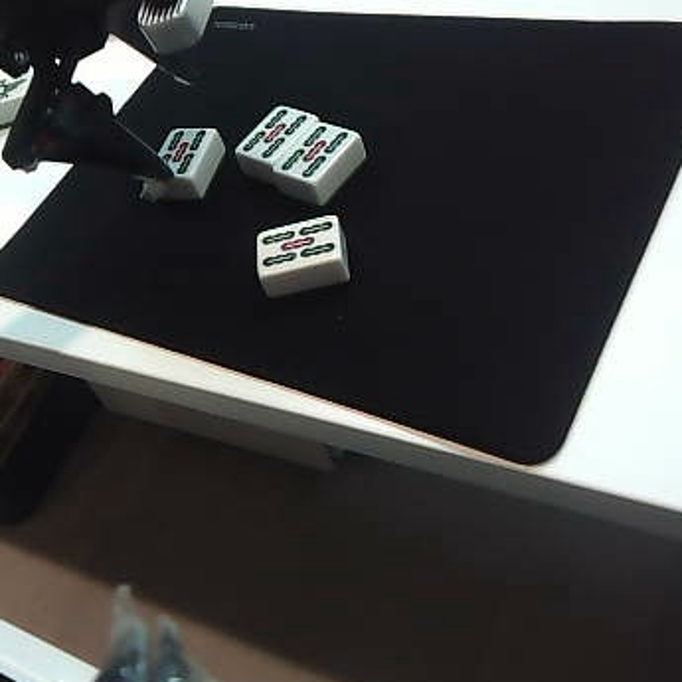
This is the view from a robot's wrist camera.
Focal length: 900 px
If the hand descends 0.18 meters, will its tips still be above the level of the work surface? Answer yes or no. Yes
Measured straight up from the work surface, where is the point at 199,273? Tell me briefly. Its height is 0.000 meters.
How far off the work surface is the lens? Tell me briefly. The camera is at 0.344 meters.
